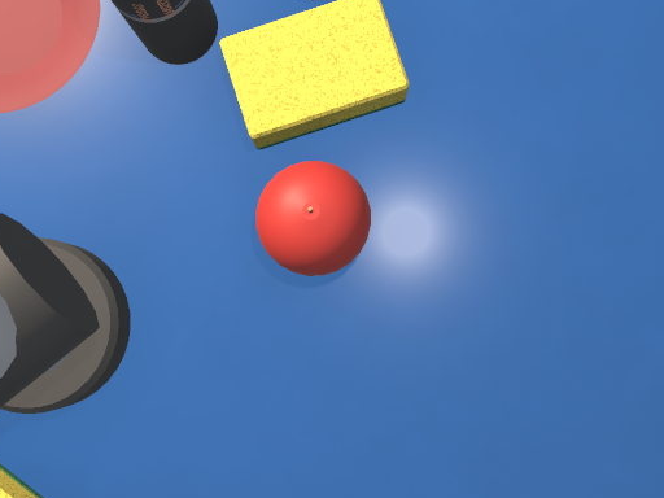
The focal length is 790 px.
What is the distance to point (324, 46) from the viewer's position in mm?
500

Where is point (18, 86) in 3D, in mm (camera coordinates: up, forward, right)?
(109, 527, -211)

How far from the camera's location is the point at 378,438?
511 millimetres

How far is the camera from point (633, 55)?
531 mm

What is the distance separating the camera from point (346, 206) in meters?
0.46

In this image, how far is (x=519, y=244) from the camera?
20.51 inches

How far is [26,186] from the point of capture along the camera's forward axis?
0.53m

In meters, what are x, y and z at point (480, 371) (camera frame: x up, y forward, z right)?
(-0.080, 0.514, 0.096)

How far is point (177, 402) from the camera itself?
516 millimetres

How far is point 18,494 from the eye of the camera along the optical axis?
1.616ft

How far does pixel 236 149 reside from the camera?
53.1 centimetres
